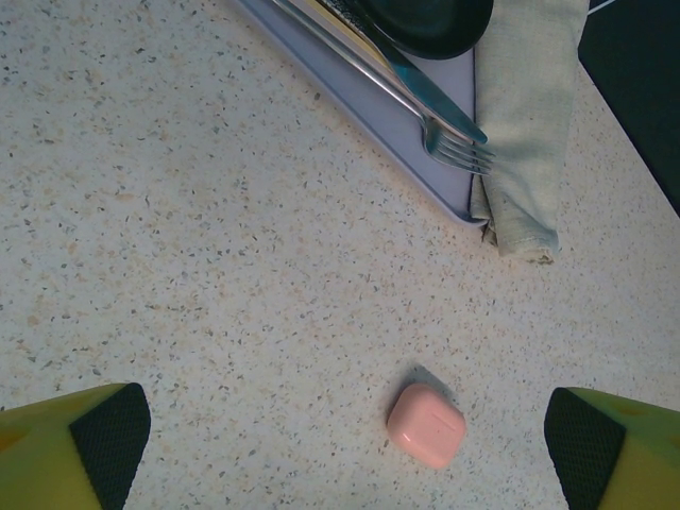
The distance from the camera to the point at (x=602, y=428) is eight centimetres.
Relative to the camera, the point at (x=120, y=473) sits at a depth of nine centimetres.
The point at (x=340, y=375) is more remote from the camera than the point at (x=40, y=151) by eight centimetres.
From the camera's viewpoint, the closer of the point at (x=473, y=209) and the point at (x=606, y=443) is the point at (x=606, y=443).
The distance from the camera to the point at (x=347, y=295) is twenty-seven centimetres.
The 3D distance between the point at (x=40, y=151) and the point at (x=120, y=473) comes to seventeen centimetres.
